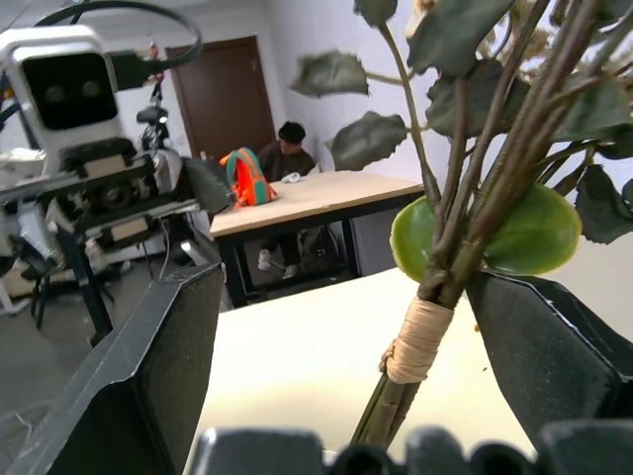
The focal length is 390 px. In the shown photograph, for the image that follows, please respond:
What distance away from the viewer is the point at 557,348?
7.0cm

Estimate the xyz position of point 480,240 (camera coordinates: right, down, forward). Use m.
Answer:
(0.044, 0.001, 0.103)

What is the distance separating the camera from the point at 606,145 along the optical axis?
0.379 ft

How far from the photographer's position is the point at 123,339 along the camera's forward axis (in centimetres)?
6.4

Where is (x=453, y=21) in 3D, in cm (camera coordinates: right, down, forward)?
(3.6, -5.5, 9.9)

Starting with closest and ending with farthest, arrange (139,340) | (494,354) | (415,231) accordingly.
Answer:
(139,340) < (494,354) < (415,231)

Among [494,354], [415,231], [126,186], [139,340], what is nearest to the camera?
[139,340]

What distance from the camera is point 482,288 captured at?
0.321ft

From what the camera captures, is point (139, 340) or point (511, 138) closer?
point (139, 340)

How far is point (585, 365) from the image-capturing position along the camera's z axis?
6.4 centimetres

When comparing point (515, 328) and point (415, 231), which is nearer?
point (515, 328)

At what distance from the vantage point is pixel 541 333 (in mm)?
74

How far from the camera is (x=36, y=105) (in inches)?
7.74

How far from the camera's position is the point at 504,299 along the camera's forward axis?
0.086 metres

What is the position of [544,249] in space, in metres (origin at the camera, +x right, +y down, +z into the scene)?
(0.062, 0.003, 0.104)

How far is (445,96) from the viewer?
10.6 centimetres

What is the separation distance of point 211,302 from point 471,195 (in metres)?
0.073

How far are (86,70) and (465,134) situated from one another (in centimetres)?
19.6

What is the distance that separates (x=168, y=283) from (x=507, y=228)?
8.6 cm

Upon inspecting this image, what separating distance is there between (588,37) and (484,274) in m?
0.061

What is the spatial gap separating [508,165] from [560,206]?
1.9 cm

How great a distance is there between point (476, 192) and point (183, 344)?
8.0cm

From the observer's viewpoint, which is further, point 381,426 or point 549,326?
point 381,426
